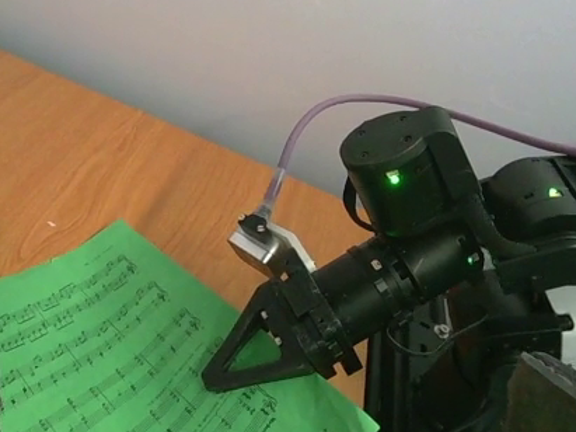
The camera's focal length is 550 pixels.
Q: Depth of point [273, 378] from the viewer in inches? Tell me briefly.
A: Roughly 14.3 inches from the viewpoint.
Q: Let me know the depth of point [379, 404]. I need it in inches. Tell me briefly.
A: About 19.1 inches.
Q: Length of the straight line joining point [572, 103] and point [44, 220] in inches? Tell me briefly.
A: I'd say 22.5 inches.
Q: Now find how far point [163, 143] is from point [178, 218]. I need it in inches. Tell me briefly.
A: Looks like 5.1 inches.
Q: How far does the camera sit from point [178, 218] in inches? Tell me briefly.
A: I'd say 22.1 inches.
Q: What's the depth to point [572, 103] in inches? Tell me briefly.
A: 24.7 inches from the camera.
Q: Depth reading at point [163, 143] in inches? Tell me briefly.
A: About 25.5 inches from the camera.
